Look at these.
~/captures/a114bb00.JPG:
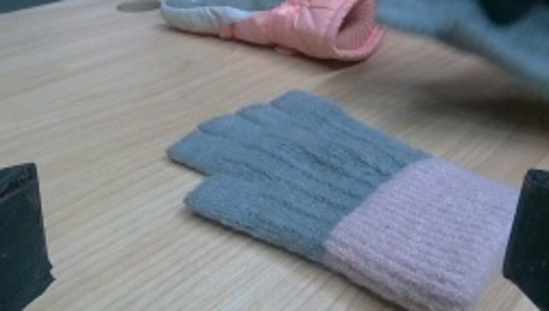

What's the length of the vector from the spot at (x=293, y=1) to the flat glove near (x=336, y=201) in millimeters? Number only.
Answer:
209
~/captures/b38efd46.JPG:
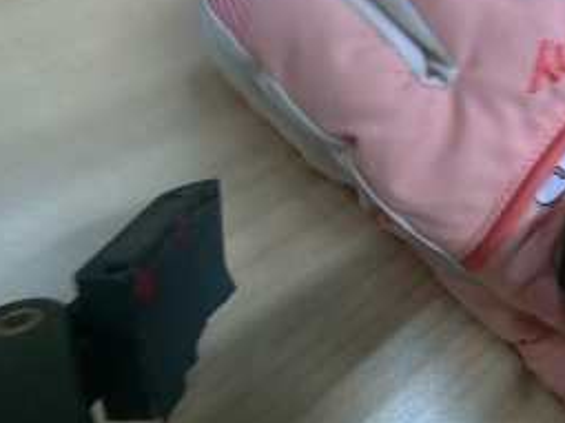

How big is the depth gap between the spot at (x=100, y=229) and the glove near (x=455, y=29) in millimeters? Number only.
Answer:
29
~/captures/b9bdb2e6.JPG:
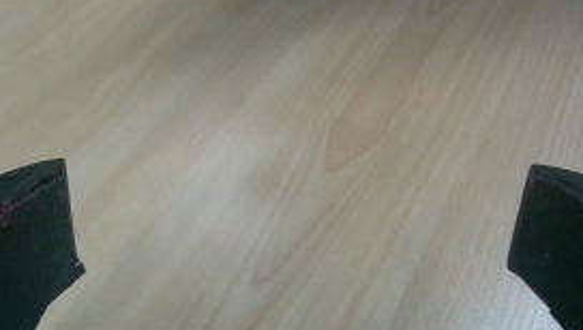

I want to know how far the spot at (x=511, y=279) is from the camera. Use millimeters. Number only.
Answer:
169
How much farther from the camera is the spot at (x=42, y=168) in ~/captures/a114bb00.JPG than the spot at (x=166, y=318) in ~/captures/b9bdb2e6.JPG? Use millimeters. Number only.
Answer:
71
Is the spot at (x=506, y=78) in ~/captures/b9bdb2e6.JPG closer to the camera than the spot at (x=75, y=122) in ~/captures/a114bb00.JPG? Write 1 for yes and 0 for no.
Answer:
1
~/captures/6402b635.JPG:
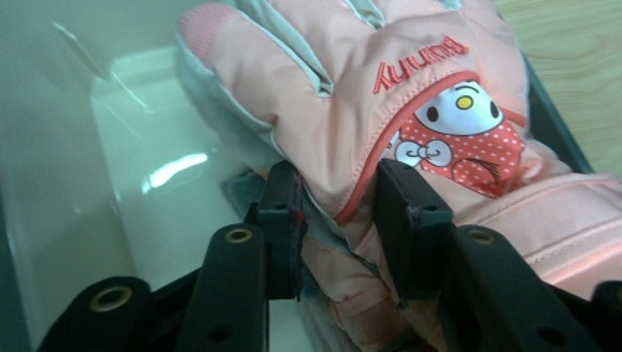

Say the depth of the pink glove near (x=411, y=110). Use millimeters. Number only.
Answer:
91
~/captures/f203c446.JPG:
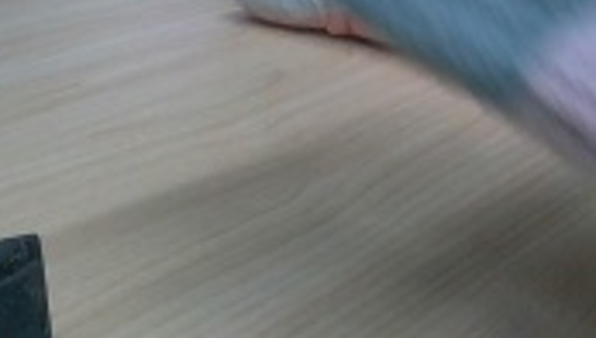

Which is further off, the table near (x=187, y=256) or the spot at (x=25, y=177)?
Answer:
spot at (x=25, y=177)
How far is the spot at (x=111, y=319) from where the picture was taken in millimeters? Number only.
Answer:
206
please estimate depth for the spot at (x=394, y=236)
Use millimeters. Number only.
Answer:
235
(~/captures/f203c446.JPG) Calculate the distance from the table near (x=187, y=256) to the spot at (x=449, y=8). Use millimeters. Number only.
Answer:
126
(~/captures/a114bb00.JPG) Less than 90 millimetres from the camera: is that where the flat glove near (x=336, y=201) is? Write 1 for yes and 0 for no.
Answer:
0
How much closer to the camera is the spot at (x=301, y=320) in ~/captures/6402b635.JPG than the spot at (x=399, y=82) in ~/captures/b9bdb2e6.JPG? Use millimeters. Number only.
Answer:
69
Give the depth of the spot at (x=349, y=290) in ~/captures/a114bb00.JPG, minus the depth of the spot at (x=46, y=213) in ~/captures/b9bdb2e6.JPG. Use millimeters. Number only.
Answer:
96
